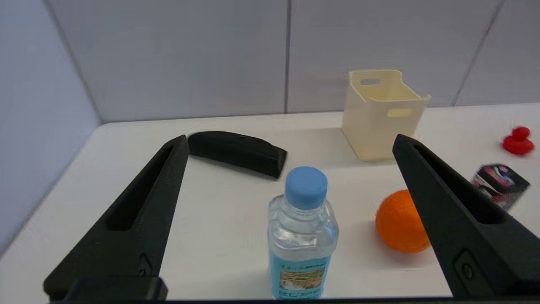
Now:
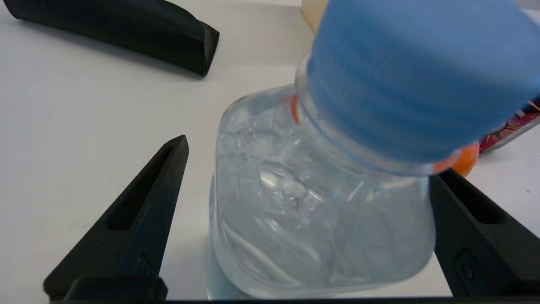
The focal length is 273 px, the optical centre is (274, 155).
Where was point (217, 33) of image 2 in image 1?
[286, 152]
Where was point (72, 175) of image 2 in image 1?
[214, 231]
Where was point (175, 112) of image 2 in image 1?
[262, 199]
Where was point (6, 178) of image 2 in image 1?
[188, 231]
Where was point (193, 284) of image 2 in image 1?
[269, 288]
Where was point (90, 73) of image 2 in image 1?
[220, 180]
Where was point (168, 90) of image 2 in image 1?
[259, 187]
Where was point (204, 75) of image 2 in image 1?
[278, 178]
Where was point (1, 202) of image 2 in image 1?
[187, 242]
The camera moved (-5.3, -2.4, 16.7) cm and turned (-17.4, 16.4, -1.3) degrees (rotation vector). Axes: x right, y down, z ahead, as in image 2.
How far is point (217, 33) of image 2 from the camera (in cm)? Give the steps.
Match in image 1: (286, 152)
Lens distortion: small
With the camera's turn undone = (286, 152) rotated by (17.4, -16.4, 1.3) degrees = (205, 63)
Parallax in y = 63 - 33 = 30 px
Pixels from centre = 63 - 155 = -92 px
Depth = (focal length * move down - pixels from centre * move ahead) / parallax = (273 * (-2.4) - (-92) * 16.7) / 30 = (-655.2 - (-1536.4)) / 30 = 881.2 / 30 = 29.4 cm
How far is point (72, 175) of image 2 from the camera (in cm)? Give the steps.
Match in image 1: (214, 231)
Lens distortion: small
With the camera's turn undone = (214, 231) rotated by (17.4, -16.4, 1.3) degrees = (127, 147)
Parallax in x = 127 - 72 = 55 px
Pixels from centre = 127 - 274 = -147 px
Depth = (focal length * move right - pixels from centre * move ahead) / parallax = (273 * (-5.3) - (-147) * 16.7) / 55 = (-1446.9 - (-2454.9)) / 55 = 1008 / 55 = 18.3 cm
